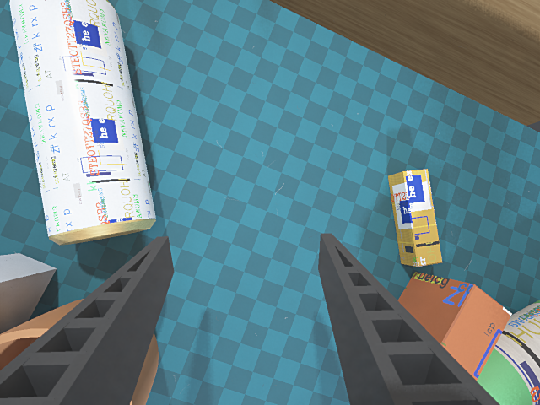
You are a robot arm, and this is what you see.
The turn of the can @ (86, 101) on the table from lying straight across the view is 78°.
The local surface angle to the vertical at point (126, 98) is 20°.
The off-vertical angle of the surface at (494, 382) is 52°.
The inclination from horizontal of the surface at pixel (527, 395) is 3°.
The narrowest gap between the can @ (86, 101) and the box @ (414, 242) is 16.4 centimetres.
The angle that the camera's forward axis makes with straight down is 11°.
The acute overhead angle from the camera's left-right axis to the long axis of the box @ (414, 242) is 83°.
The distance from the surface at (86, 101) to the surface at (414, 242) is 21.2 centimetres.
